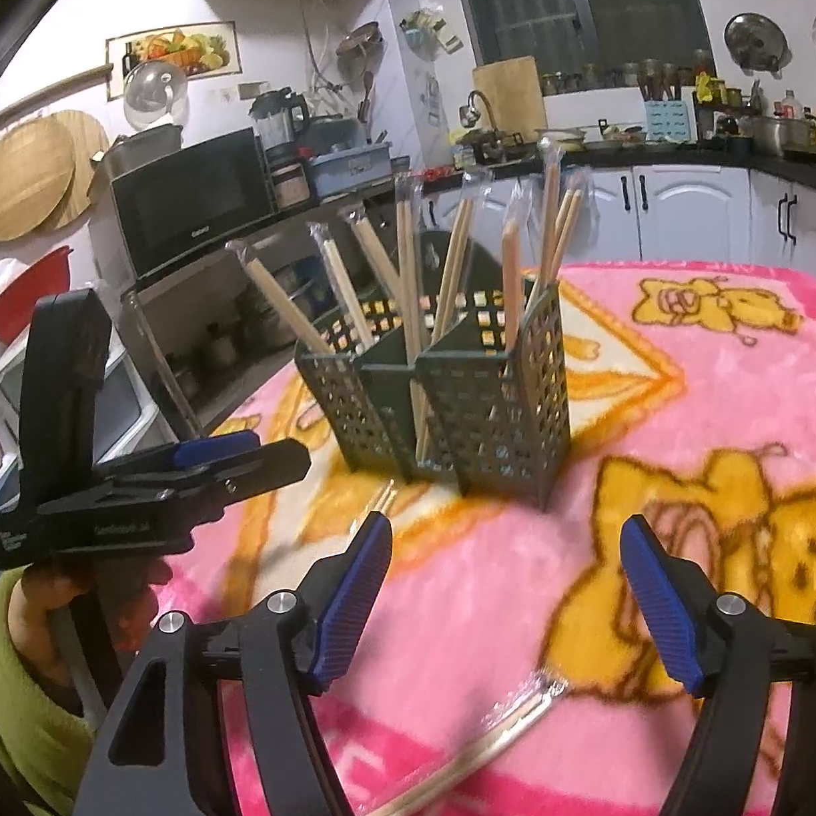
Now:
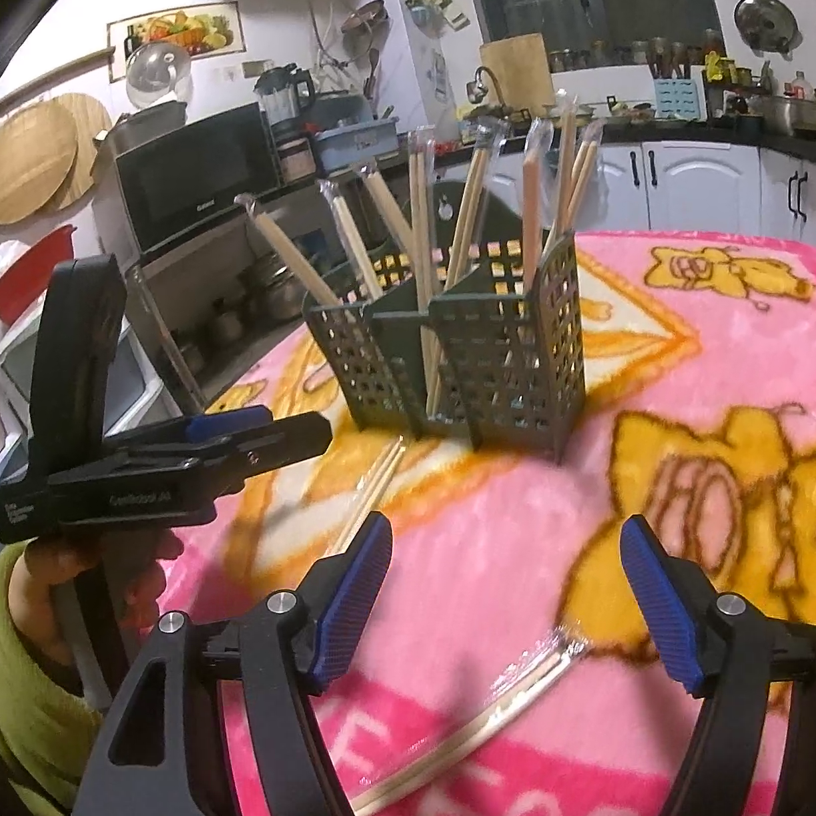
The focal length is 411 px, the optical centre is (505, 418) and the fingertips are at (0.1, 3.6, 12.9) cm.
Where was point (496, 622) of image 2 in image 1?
[483, 663]
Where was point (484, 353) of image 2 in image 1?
[470, 407]
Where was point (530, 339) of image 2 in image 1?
[513, 395]
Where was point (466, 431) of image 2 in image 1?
[454, 477]
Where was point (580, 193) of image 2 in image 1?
[565, 243]
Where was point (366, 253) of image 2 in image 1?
[356, 298]
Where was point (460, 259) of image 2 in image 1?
[446, 309]
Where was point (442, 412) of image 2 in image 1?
[430, 459]
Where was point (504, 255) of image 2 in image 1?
[490, 304]
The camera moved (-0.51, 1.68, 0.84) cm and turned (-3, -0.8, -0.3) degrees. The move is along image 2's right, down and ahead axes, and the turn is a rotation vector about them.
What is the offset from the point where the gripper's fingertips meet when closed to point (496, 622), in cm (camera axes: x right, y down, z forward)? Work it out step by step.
Same point in image 1: (483, 663)
Lens distortion: too large to triangulate
Depth by eye: about 17.4 cm
Right of the camera: about -0.4 cm
Down from the camera: about 9.5 cm
Offset = (right, down, depth) - fingertips = (-0.4, 9.5, 17.4) - (0.1, 3.6, 12.9) = (-0.5, 5.9, 4.5) cm
If I closed now, would that point be between the fingertips? no
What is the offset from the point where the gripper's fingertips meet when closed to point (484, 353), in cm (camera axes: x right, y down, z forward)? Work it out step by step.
Same point in image 1: (470, 407)
Lens distortion: small
With the camera's turn undone = (470, 407) rotated by (3, 0.8, 0.3) degrees = (476, 385)
Shift in y = 385 - 353 = 32 px
Pixels from centre = 385 - 418 = -33 px
Depth = (focal length * move down - pixels from centre * move ahead) / shift = (411 * 1.68 - (-33) * 0.84) / 32 = (690.48 - (-27.72)) / 32 = 718.2 / 32 = 22.4 cm
Right of the camera = (x - centre x) * depth / focal length = (484 - 505) * 22.4 / 411 = -1.1 cm
Down from the camera = (y - centre y) * depth / focal length = (353 - 418) * 22.4 / 411 = -3.5 cm
Offset = (right, down, depth) - fingertips = (-1.1, -3.5, 22.4) - (0.1, 3.6, 12.9) = (-1.2, -7.1, 9.5) cm
If I closed now, would that point be between the fingertips? no
